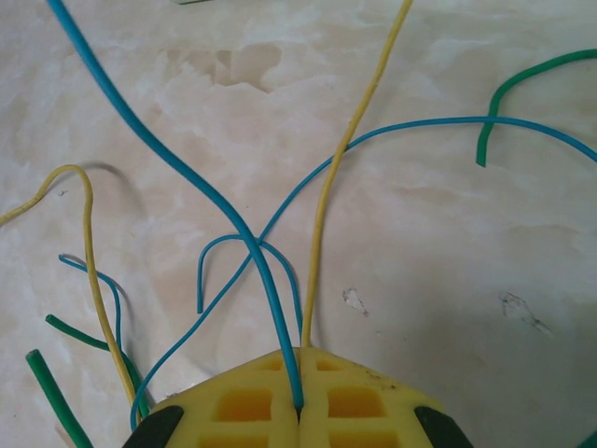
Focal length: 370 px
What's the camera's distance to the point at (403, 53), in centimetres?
15.4
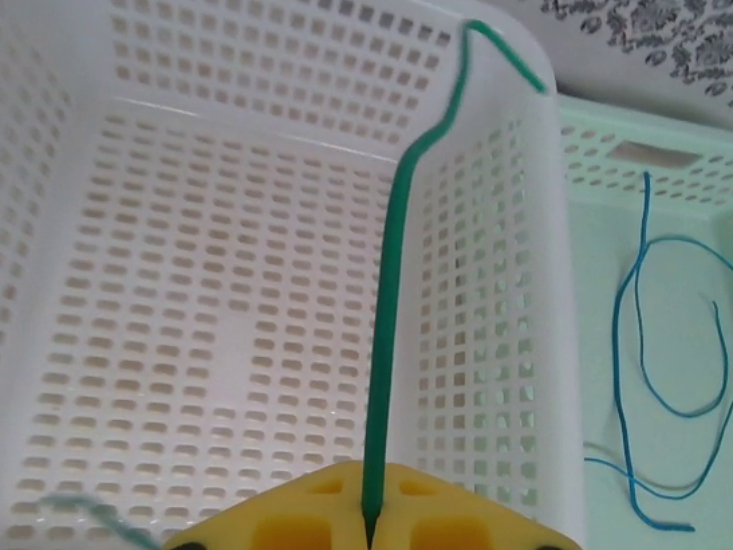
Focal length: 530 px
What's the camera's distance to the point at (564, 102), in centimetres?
29.6
